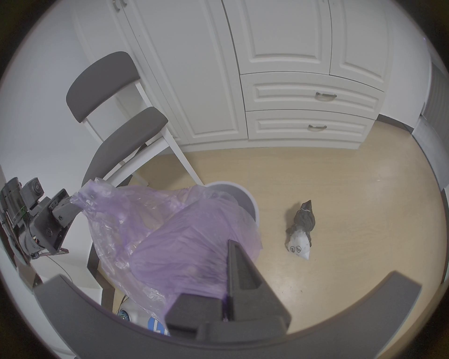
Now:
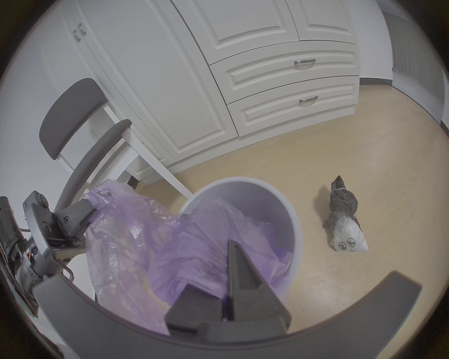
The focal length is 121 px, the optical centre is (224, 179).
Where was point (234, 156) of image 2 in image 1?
[239, 153]
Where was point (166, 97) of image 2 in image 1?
[195, 91]
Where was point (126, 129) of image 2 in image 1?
[164, 126]
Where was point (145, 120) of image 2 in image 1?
[171, 103]
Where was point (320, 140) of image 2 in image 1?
[314, 164]
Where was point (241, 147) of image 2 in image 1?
[247, 147]
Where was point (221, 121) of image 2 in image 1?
[237, 123]
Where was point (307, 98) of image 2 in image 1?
[317, 125]
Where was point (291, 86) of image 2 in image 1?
[305, 112]
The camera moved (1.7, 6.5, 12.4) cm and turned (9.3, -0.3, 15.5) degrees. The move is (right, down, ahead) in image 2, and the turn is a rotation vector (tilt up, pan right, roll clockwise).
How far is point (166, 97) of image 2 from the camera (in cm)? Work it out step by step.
Match in image 1: (195, 91)
Lens distortion: too large to triangulate
Estimated depth ~ 43.5 cm
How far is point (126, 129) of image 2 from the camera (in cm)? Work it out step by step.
Match in image 1: (164, 126)
Lens distortion: too large to triangulate
Estimated depth ~ 22.6 cm
